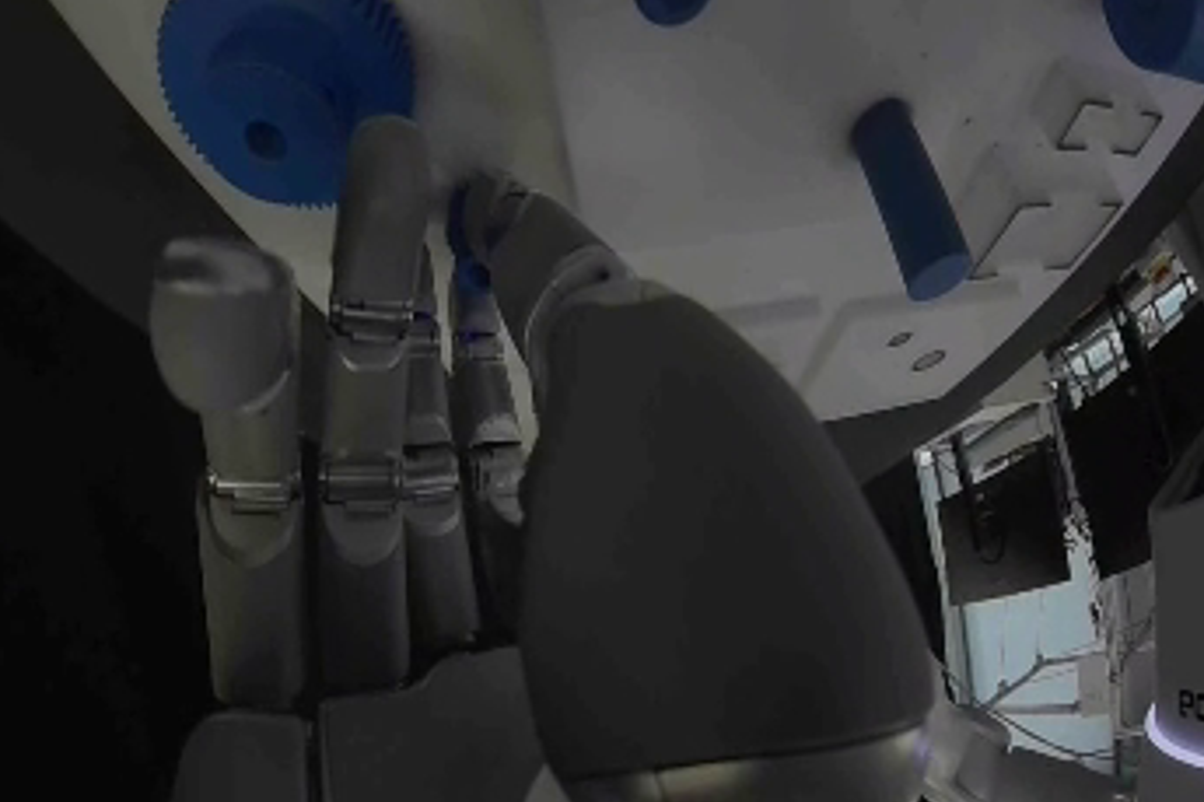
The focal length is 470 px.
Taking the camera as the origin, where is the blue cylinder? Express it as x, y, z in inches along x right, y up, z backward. (3.0, 0.9, -3.2)
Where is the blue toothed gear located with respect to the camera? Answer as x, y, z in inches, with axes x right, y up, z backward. (-2.2, 2.0, -2.9)
